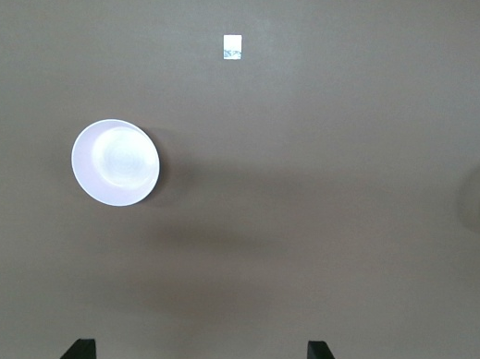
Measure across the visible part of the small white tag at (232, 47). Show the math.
Actual size ≈ 3.1 cm
Edges: (232, 34), (232, 59)
Size in the image = 59 - 34 = 25 px
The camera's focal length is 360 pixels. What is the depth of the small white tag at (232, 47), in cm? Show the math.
Depth = focal length * actual size / size in the image = 360 * 3.1 / 25 = 44.6 cm
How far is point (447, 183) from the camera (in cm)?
54.7
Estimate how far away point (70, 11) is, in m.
0.462
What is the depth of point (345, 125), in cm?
51.7
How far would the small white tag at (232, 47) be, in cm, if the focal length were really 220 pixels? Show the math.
Depth = focal length * actual size / size in the image = 220 * 3.1 / 25 = 27.3 cm
